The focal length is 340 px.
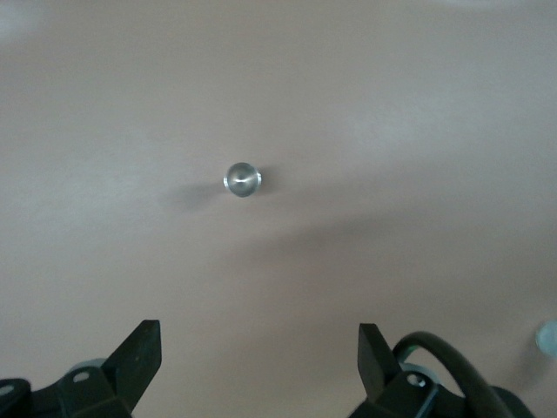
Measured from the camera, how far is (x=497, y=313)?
0.685m

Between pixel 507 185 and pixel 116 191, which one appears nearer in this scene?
pixel 116 191

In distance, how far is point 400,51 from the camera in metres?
0.611

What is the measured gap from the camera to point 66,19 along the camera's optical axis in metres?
0.514

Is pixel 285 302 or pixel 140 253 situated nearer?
pixel 140 253

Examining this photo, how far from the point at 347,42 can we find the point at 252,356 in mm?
582

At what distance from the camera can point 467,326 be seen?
675 millimetres

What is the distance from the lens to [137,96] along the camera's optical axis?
539 mm

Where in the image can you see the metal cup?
(242, 180)

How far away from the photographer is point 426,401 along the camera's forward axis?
0.098 meters

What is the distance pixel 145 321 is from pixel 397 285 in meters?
0.567

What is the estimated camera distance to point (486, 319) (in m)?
0.682

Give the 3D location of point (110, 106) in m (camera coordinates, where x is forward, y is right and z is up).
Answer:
(0.533, -0.272, 0.169)

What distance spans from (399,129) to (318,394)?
0.517 m

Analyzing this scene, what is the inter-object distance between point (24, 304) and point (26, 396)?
0.549m

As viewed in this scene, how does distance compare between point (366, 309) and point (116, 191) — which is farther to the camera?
point (366, 309)

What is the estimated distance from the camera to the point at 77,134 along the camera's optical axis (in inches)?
20.74

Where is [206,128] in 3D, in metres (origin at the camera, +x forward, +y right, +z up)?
(0.561, -0.124, 0.140)
